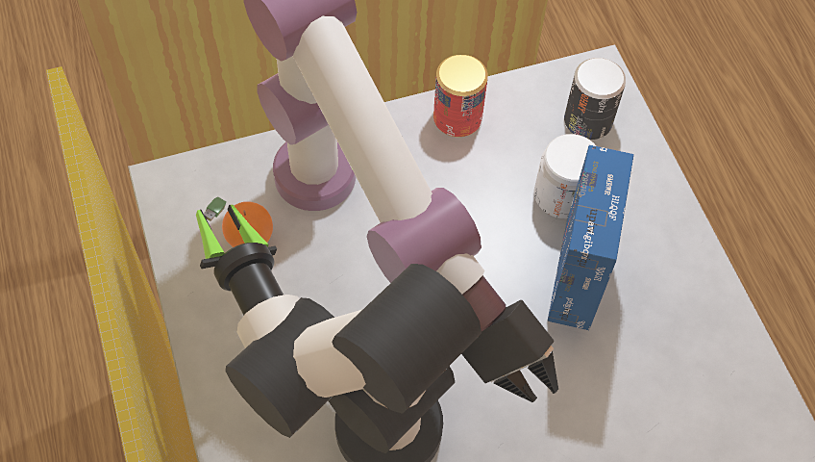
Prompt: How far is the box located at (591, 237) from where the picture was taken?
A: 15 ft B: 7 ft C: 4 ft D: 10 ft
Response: C

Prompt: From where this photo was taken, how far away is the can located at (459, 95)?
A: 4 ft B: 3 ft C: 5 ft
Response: C

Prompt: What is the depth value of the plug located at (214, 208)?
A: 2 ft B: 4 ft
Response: B

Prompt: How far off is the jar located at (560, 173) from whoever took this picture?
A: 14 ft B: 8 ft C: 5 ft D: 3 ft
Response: C

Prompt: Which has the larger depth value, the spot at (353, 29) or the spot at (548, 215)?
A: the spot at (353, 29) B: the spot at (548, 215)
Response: A

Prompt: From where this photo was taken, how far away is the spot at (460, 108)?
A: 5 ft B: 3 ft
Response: A

